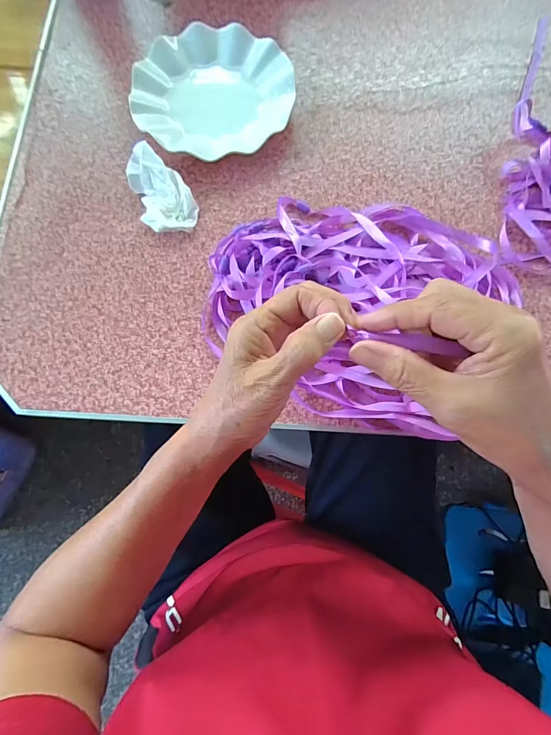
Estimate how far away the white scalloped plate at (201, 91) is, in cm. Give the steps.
Opposite edges: (129, 91), (295, 91)
Real size ≈ 19.7 cm
Size in the image = 295 - 129 = 166 px
Focal length ≈ 360 px
Distance = focal length × real size / size in the image = 360 × 19.7 / 166 = 42.7 cm
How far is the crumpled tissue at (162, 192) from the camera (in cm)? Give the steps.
Opposite edges: (139, 141), (180, 232)
Real size ≈ 10.8 cm
Size in the image = √((180 - 139)² + (232 - 141)²) = 100 px
Distance = focal length × real size / size in the image = 360 × 10.8 / 100 = 38.9 cm
